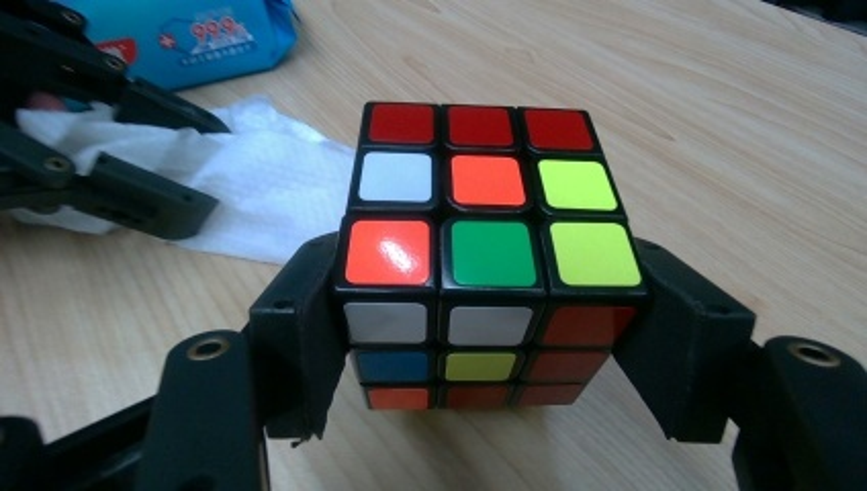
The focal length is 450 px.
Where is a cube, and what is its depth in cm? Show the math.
Pixel: (481, 236)
Endpoints: (338, 255), (634, 255)
Size in pixels = 634 - 338 = 296 px
Real size ≈ 4.8 cm
Depth = focal length * real size / size in pixels = 450 * 4.8 / 296 = 7.3 cm
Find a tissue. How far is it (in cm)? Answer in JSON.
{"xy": [256, 179], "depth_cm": 16.4}
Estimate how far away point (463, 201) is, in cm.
7.8
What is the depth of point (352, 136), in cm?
21.5
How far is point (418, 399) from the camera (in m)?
0.10
